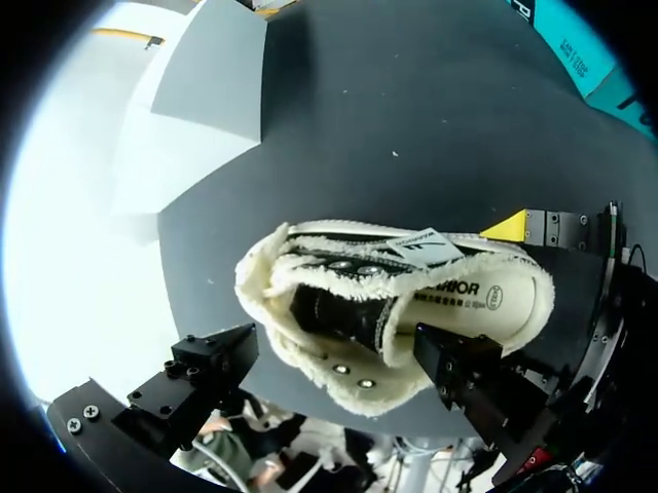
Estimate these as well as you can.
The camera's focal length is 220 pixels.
**Order point (512,331) and point (426,105) by distance to the camera: which is closest?**
point (512,331)

**Going by depth from the camera, is point (342,86) the nearer one relative to point (504,182)? (Y/N)**
N.

**Estimate the distance from the camera to point (373,379). (in cm)**
10.2

**Length of the straight line joining point (426,105) and point (280,381)? (in cm)**
36.8

